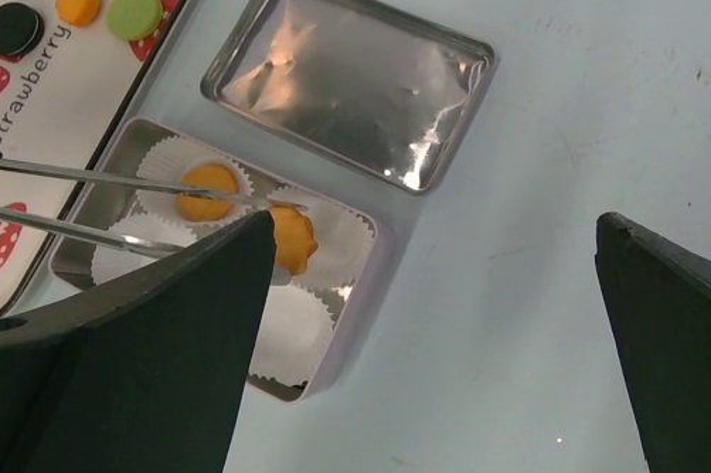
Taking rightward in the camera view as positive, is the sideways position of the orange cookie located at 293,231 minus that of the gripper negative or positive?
negative

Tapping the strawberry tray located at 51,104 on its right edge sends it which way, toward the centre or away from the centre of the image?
away from the centre

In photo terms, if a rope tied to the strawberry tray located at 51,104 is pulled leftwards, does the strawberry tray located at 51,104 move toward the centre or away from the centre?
away from the centre

